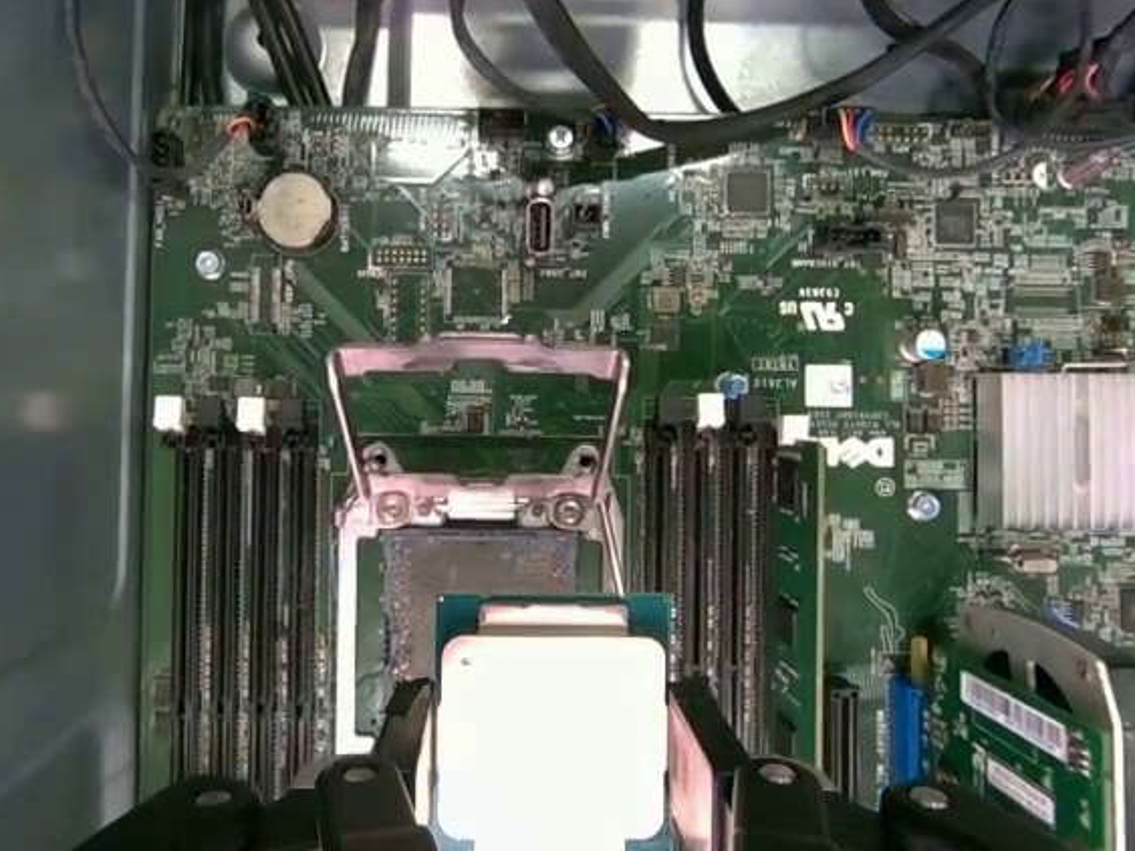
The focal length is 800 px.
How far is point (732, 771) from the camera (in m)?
0.113
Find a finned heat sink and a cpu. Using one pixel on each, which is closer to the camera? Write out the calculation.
Finned heat sink: at (1073, 450), depth ≈ 20.8 cm
Cpu: at (549, 733), depth ≈ 14.9 cm
Depths: 14.9 < 20.8
Closer to the camera: cpu
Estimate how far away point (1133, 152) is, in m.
0.221
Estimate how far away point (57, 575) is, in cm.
17.5
